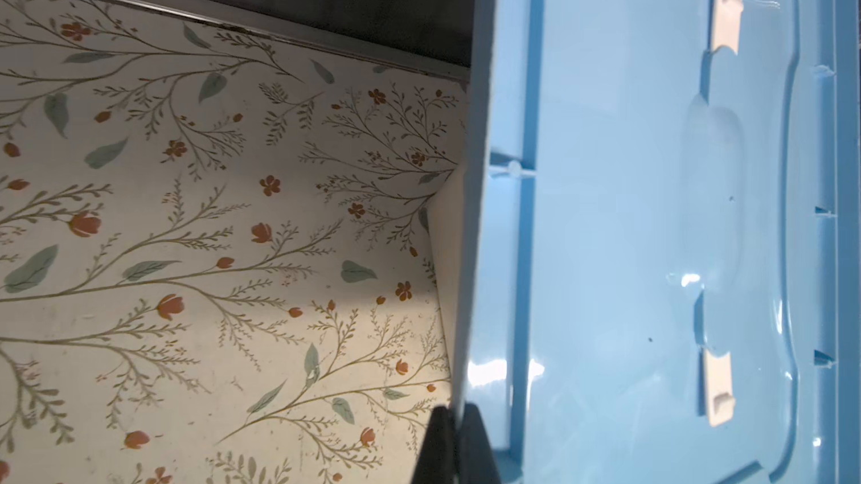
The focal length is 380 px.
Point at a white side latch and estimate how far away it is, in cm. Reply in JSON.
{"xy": [720, 398], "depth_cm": 15.2}
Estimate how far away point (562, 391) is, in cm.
11.4
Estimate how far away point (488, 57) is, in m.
0.093
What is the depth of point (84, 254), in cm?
24.9
